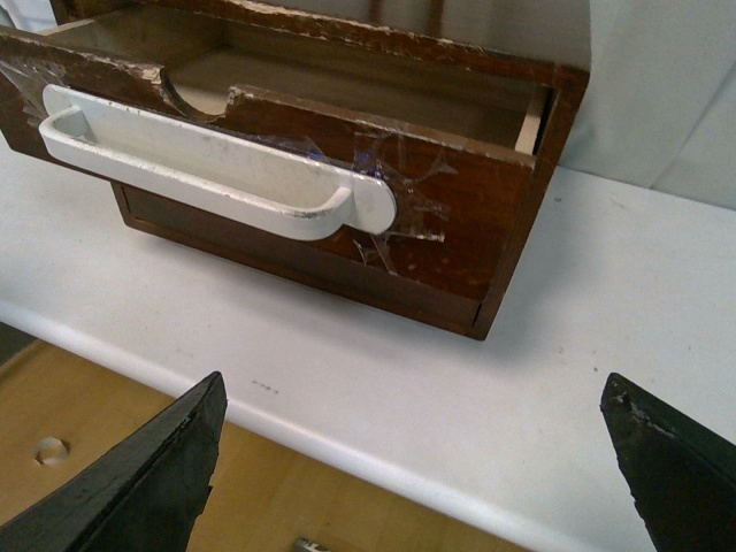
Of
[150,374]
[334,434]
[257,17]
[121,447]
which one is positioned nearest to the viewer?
[121,447]

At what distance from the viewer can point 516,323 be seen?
0.387m

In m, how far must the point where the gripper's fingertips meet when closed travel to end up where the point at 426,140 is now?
0.119

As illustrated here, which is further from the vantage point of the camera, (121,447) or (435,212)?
(435,212)

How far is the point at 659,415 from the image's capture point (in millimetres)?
83

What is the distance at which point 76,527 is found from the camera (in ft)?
0.194

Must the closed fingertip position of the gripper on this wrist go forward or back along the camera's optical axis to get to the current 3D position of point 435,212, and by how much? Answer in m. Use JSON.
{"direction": "forward", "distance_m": 0.105}

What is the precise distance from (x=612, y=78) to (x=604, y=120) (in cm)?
4.9

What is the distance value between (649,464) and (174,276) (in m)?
0.380

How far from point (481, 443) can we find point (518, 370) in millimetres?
73

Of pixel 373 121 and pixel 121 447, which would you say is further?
pixel 373 121

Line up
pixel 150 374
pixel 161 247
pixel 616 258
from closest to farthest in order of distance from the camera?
pixel 150 374 < pixel 161 247 < pixel 616 258

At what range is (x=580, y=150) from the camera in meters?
0.576

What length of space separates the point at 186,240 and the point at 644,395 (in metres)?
0.399

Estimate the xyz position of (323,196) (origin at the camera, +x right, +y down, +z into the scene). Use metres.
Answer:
(-0.021, -0.040, 0.217)

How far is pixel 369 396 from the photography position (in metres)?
0.322

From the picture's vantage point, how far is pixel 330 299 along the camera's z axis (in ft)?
1.270

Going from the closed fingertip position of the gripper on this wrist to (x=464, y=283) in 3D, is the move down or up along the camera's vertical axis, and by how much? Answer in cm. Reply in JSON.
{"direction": "up", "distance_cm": 2.2}

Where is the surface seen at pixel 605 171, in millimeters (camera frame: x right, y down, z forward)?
(304, -141, 583)

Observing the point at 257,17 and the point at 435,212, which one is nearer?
the point at 435,212

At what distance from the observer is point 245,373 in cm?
32.7

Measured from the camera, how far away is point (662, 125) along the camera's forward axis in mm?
519

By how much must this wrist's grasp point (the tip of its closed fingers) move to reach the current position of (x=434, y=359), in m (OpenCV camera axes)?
(0.042, 0.037, 0.250)

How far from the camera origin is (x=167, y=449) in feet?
0.246

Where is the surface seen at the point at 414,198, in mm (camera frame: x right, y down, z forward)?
(21, -37, 205)

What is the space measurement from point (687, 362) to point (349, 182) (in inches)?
13.31

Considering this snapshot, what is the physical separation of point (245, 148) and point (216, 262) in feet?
0.694
